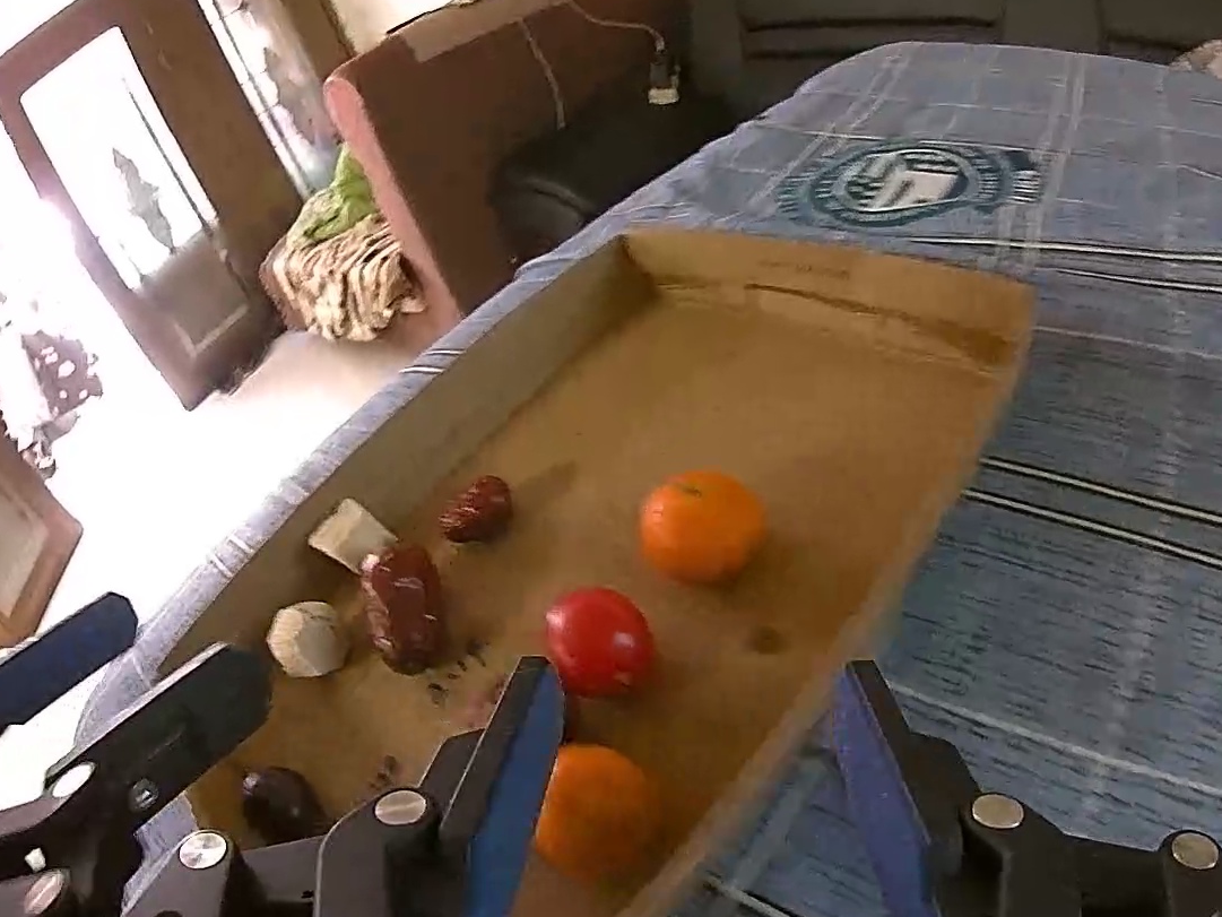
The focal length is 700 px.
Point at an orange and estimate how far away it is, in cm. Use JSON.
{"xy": [705, 526], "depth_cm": 19.5}
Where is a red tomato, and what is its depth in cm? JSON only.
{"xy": [599, 641], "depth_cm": 17.8}
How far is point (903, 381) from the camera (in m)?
0.245
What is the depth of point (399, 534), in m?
0.266
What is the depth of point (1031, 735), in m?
0.152
